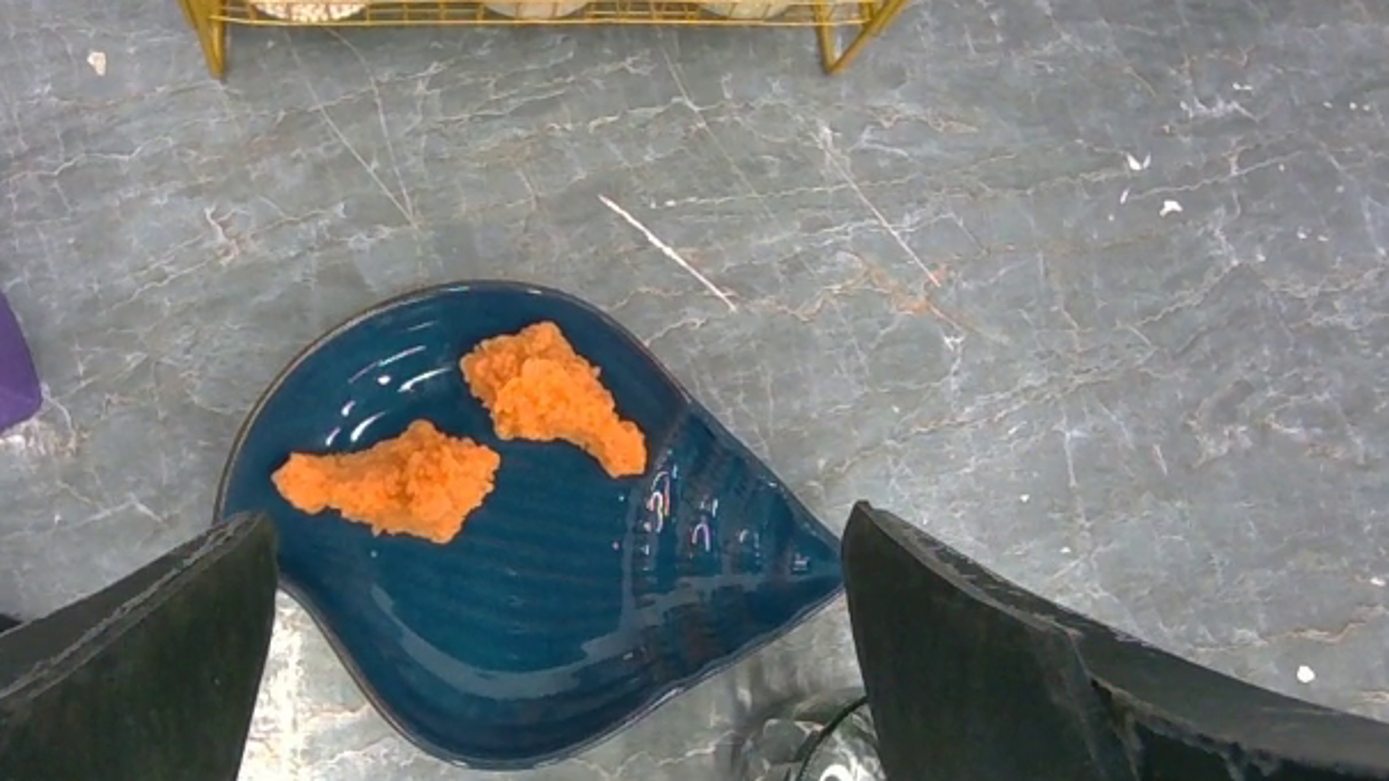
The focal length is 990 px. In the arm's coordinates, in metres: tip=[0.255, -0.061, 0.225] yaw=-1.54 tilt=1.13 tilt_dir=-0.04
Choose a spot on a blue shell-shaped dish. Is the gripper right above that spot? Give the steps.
Blue shell-shaped dish: pixel (528, 633)
Going straight down, the gripper lands at: (487, 608)
Error right in the image: about 0.014 m
Error up in the image: about -0.008 m
Image right, in the arm's axes = (cos(yaw), sin(yaw)) = (cos(-1.54), sin(-1.54)) = (0.031, -1.000)
Image up, in the arm's axes = (-sin(yaw), cos(yaw)) = (1.000, 0.031)
Move = error right * image right + error up * image up = 0.014 * (0.031, -1.000) + (-0.008) * (1.000, 0.031) = (-0.008, -0.014) m
Target = tip + move = (0.255, -0.061) + (-0.008, -0.014) = (0.247, -0.075) m
Length of the move = sqrt((-0.008)^2 + (-0.014)^2) = 0.016 m
Lined up (within 0.02 m)? 0.016 < 0.02, so yes
